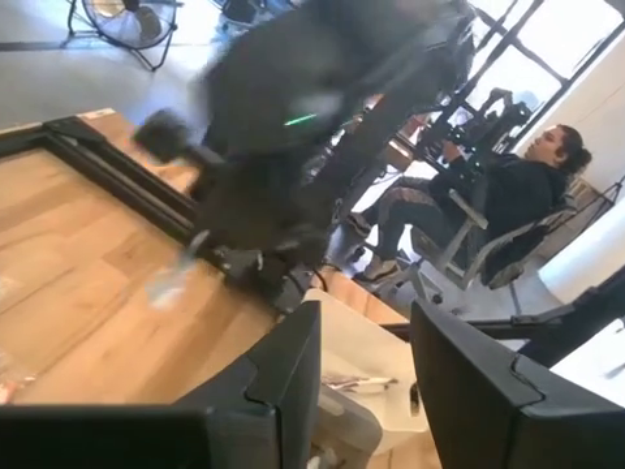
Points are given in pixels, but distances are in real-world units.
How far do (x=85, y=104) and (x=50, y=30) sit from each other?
75.4 cm

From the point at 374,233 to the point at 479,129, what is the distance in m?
0.845

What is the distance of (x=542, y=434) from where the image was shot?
0.051 metres

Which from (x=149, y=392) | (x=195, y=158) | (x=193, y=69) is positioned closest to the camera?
(x=195, y=158)

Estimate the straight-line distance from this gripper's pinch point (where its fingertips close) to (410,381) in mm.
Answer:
508

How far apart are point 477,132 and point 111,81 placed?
2131 mm

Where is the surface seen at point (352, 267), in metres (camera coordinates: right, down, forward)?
(0.237, 0.195, 2.477)

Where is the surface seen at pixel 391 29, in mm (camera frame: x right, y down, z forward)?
(54, -140, 286)

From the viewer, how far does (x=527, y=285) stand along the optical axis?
13.201 ft

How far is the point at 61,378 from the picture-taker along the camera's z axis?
39.3cm

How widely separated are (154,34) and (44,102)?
1.116 m

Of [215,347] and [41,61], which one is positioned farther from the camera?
[41,61]

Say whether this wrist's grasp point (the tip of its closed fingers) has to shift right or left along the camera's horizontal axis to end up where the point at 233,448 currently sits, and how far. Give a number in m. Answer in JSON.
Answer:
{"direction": "left", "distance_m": 0.023}

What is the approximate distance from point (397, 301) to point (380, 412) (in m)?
1.969

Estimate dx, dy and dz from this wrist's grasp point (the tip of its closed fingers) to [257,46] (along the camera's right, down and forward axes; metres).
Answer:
(-0.048, -0.131, 0.142)

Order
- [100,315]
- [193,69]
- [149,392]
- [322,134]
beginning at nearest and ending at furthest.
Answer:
[322,134] → [149,392] → [100,315] → [193,69]

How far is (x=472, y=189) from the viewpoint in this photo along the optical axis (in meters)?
2.034

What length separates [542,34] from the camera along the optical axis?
158.08 inches

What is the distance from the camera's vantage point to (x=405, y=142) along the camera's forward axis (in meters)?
1.935

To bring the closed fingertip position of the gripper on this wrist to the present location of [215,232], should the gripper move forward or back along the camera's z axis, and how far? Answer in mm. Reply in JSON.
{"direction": "forward", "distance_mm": 207}

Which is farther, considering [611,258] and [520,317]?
[611,258]

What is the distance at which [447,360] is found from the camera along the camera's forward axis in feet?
0.260

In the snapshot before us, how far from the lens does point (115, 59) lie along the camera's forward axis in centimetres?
280.8

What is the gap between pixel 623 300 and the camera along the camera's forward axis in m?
0.480

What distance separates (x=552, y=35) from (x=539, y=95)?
22.08 inches

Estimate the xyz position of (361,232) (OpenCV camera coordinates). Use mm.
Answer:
(312, -12, 2661)
